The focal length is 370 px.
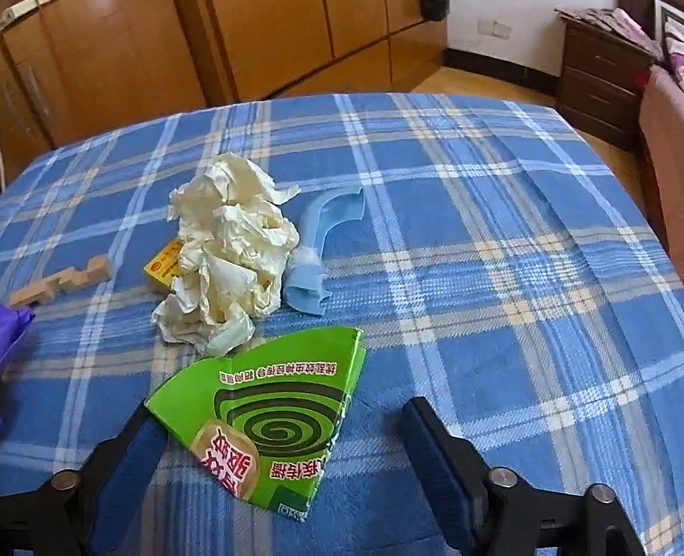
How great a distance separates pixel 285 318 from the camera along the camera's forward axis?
0.153 metres

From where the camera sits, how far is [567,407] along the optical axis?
0.119m

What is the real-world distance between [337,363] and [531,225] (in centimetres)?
13.6

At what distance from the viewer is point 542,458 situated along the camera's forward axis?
0.354 ft

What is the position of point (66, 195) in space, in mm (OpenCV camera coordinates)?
(-224, -75, 242)

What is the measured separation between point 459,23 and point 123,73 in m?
1.819

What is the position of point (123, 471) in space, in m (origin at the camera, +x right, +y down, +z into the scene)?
(-0.053, 0.048, 0.071)

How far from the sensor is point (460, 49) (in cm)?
173.5

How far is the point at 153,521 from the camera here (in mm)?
97

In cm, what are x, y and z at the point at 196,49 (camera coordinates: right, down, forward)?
(-28.6, -49.5, 64.3)

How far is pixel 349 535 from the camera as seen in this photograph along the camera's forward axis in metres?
0.097

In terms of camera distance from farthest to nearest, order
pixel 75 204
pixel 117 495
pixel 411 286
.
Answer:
1. pixel 75 204
2. pixel 411 286
3. pixel 117 495

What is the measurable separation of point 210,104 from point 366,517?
863 mm

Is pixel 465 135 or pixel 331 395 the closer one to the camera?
pixel 331 395

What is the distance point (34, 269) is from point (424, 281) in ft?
0.786

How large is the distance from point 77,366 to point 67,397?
0.055 feet

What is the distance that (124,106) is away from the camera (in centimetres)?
59.2

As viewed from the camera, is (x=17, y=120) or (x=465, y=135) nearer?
(x=465, y=135)

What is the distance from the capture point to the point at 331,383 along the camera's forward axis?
117 mm

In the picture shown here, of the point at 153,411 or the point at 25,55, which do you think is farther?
the point at 25,55

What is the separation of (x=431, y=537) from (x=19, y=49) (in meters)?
0.843

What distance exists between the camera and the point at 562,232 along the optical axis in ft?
0.589

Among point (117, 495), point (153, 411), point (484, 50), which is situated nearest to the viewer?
point (117, 495)
